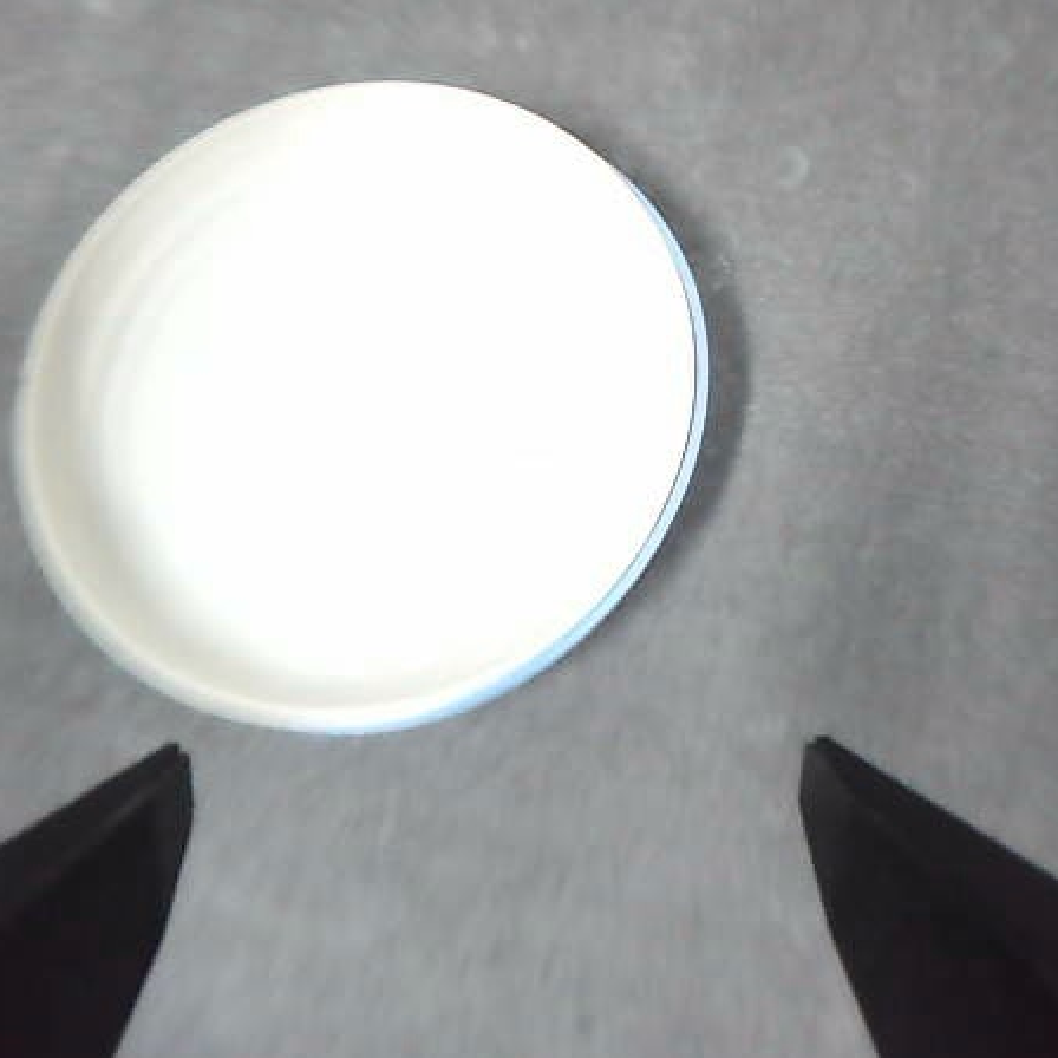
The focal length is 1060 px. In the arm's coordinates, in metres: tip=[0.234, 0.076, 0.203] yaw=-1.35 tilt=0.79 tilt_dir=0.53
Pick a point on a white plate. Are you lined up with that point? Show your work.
White plate: at (360, 409)
Where the gripper would land if it went straight down: (693, 871)
Offset right in the picture ≈ -0.097 m
Offset up in the picture ≈ 0.142 m
Picture right, in the arm's axes = (cos(yaw), sin(yaw)) = (cos(-1.35), sin(-1.35)) = (0.219, -0.976)
Picture up, in the arm's axes = (-sin(yaw), cos(yaw)) = (0.976, 0.219)
Move = offset right × picture right + offset up × picture up = -0.097 × (0.219, -0.976) + 0.142 × (0.976, 0.219) = (0.117, 0.126) m
New position = tip + move = (0.234, 0.076) + (0.117, 0.126) = (0.351, 0.202) m
Length of the move = √(0.117² + 0.126²) = 0.172 m
Lined up (within 0.02 m)? 0.172 ≥ 0.02, so no
